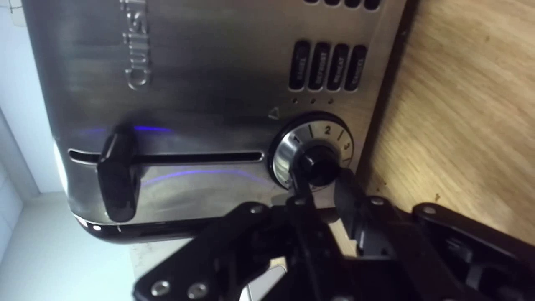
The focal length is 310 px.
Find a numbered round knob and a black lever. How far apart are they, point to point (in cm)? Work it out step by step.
Numbered round knob: at (316, 143), depth ≈ 16.0 cm
Black lever: at (118, 174), depth ≈ 13.3 cm
Gap across the image ≈ 9.2 cm
Depth gap = 16.0 - 13.3 = 2.7 cm
Total distance = √(gap across the image² + depth gap²) = √(9.2² + 2.7²) = 9.6 cm
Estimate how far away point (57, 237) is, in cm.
287.7
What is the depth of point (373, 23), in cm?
14.4
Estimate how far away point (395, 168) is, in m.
0.18
